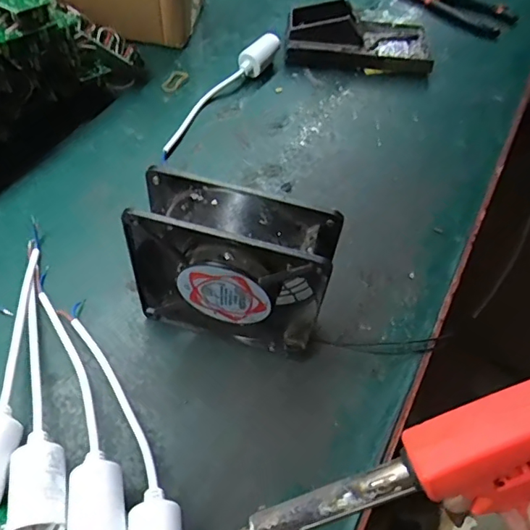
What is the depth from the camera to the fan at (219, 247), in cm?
33.4
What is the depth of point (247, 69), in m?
0.49
